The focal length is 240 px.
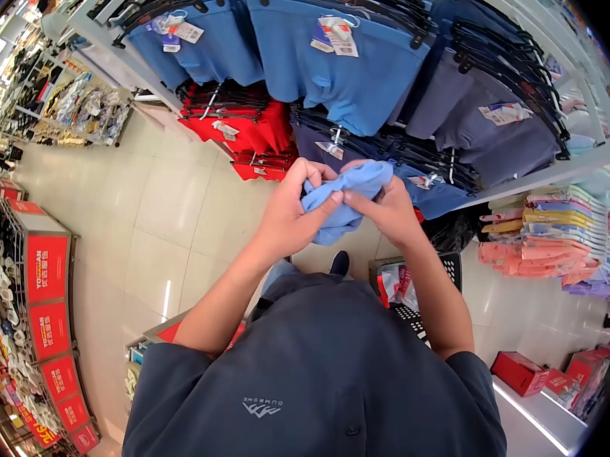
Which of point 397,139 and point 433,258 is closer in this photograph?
point 433,258

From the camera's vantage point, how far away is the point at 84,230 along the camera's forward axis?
152.8 cm

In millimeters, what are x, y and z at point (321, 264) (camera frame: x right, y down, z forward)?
(98, 215, 1394)

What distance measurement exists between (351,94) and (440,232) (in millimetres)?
1064

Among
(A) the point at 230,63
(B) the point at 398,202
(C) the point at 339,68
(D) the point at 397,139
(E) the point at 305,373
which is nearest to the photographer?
(E) the point at 305,373

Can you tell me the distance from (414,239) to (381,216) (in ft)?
0.187

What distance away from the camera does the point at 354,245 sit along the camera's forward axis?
1.401 meters

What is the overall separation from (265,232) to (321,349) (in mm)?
157

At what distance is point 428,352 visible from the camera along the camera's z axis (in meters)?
0.270

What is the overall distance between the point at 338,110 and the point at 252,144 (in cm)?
39.3

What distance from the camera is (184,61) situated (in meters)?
0.410

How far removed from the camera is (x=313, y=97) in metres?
0.519

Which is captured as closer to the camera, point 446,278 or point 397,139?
point 446,278

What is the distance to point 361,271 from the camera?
141.2 centimetres

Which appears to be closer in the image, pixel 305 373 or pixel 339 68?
pixel 305 373

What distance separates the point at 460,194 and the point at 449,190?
0.143 feet

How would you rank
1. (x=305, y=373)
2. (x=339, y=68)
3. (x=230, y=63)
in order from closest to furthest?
(x=305, y=373) < (x=339, y=68) < (x=230, y=63)

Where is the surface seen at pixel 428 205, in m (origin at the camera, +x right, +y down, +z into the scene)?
(0.485, -0.087, 0.825)

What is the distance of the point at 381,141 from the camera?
0.629 m

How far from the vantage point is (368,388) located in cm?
18.9

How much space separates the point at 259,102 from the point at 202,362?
0.659 m

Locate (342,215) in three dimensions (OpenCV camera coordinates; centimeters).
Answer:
(5.3, -1.7, 32.7)

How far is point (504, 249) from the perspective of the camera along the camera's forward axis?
750mm
